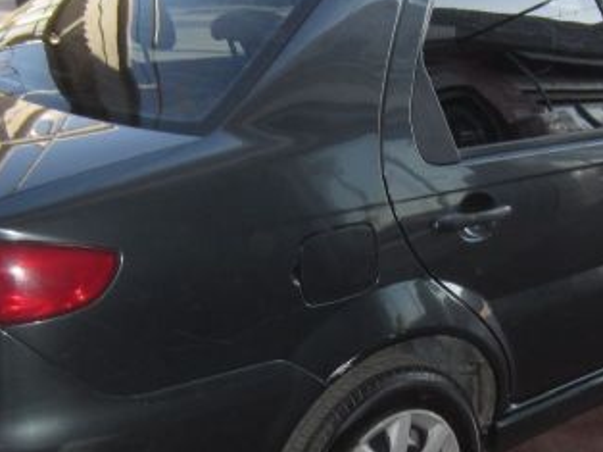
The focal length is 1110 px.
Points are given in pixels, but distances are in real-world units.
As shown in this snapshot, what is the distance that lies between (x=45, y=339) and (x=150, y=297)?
0.73 feet

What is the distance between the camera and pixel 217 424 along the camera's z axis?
238 cm

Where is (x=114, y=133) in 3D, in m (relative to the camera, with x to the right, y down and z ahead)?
(-0.41, -0.20, 2.46)

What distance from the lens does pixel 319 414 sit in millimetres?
2537

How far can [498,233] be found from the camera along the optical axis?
9.18 ft

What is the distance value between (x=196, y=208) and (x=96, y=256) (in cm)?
23

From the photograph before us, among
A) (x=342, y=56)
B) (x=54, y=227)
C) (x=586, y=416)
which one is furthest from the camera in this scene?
(x=586, y=416)

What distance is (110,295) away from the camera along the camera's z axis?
7.33 feet

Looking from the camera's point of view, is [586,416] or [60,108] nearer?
[60,108]

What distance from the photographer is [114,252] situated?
87.8 inches

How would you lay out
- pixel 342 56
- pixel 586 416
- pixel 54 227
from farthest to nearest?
pixel 586 416 > pixel 342 56 > pixel 54 227

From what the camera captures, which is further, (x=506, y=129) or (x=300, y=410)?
(x=506, y=129)

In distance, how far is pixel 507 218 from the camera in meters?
2.80

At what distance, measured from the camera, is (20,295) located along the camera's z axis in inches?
85.9

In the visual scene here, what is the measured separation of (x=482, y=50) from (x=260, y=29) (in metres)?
0.67

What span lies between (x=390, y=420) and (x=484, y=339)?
34 centimetres

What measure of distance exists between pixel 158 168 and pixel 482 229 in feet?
2.90

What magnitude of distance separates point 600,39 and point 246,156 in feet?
4.24

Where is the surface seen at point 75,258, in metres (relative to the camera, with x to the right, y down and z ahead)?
(-0.44, 0.06, 2.21)

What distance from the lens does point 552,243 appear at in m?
2.93

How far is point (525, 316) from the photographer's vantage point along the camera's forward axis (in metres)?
2.93

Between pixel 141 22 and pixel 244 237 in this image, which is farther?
pixel 141 22

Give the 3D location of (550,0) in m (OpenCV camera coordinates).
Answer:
(0.70, -0.64, 3.13)
